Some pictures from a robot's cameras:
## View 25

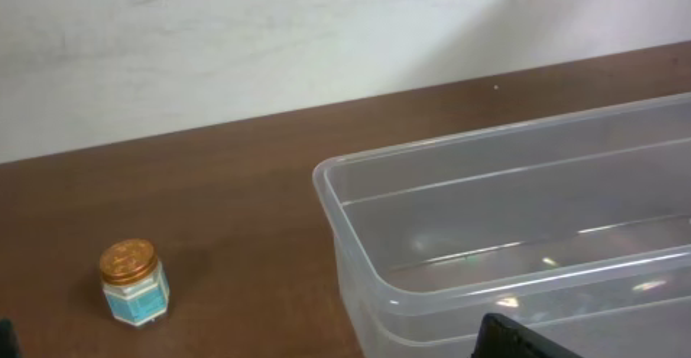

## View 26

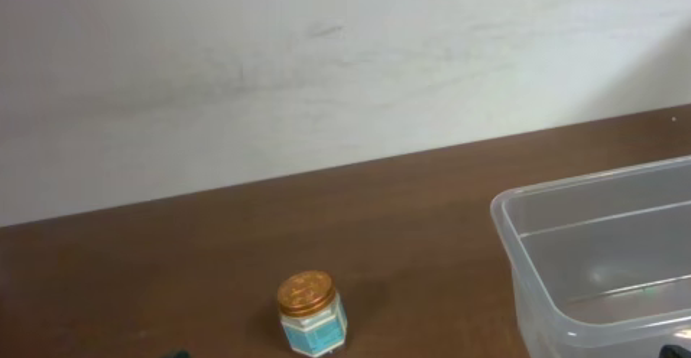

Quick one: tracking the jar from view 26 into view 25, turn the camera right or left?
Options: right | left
left
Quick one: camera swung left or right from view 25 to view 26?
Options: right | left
left
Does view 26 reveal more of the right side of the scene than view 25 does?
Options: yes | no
no
